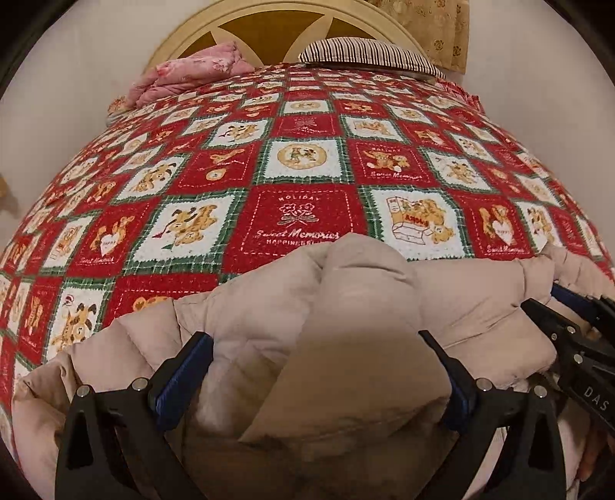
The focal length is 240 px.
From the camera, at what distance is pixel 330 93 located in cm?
41.6

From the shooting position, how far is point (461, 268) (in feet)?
0.381

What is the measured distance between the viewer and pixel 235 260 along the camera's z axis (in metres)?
0.144

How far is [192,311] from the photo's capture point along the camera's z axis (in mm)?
105

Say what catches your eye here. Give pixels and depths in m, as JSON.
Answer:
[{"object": "red-and-white patchwork bedspread", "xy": [303, 215], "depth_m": 0.168}]

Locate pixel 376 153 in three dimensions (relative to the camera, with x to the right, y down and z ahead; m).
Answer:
(0.072, -0.121, 0.231)

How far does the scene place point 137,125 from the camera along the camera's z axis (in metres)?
0.419

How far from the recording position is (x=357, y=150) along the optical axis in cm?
23.3

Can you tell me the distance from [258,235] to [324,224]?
0.045 meters

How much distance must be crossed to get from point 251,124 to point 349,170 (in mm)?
188

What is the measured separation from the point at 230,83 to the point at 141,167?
58.4 centimetres

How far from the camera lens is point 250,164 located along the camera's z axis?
0.216m

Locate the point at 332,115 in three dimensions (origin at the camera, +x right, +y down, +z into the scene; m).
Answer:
(0.034, -0.226, 0.306)

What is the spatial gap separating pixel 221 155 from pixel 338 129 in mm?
150

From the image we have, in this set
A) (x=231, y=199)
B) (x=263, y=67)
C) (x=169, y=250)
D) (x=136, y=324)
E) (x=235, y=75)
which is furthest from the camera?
(x=263, y=67)

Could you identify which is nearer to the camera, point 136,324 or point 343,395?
point 343,395

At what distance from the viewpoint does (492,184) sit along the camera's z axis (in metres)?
0.211

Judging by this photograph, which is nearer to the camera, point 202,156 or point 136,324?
point 136,324
